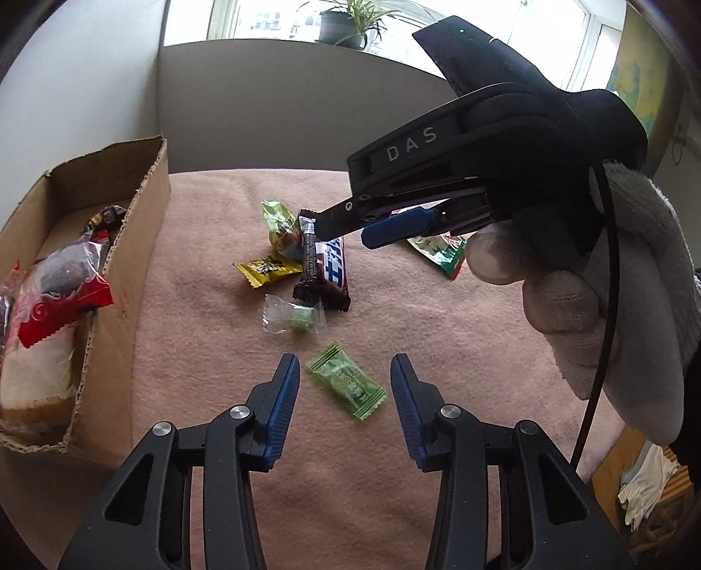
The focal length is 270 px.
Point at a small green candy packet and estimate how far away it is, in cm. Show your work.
Position in the image: (334, 367)
Edge pixels: (320, 354), (375, 408)
Apparent span = √((375 - 320)² + (408 - 354)²) = 77 px
True span ≈ 4.5 cm
Distance from the camera = focal length · true span / apparent span = 270 · 4.5 / 77 = 15.8 cm
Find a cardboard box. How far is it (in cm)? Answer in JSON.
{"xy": [127, 175], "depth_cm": 18.5}
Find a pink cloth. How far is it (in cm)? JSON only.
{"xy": [344, 499], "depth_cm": 10.8}
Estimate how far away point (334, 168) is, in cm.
71.7
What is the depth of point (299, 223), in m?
0.201
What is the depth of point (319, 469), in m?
0.117
